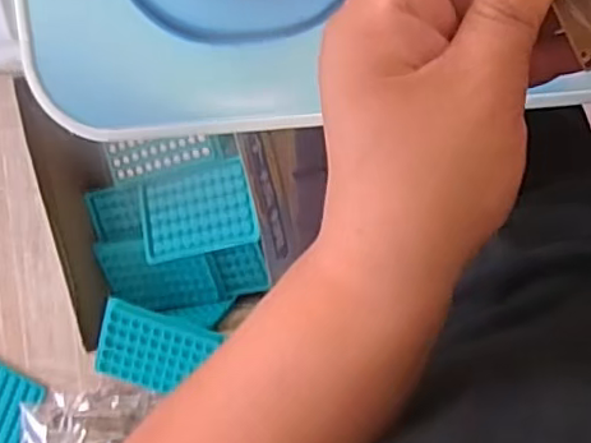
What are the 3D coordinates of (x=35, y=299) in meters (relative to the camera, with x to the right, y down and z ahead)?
(-0.334, 0.096, 0.988)

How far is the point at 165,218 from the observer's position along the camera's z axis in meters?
0.85

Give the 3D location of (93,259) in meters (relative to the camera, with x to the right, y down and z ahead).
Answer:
(-0.224, 0.040, 0.848)

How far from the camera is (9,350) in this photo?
1.02 meters

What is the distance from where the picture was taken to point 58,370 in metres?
1.01

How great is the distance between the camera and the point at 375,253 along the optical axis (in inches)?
8.25

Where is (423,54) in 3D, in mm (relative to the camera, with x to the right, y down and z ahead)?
(36, -48, 204)

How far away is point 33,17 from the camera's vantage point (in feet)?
1.07

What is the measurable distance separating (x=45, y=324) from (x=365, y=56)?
880 mm

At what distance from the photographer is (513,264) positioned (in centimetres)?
31.8

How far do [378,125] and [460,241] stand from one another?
4.0 cm

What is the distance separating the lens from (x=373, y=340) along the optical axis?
0.716ft

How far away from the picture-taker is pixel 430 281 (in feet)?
0.70

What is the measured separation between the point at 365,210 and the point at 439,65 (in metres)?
0.05

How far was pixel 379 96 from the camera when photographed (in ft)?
0.66
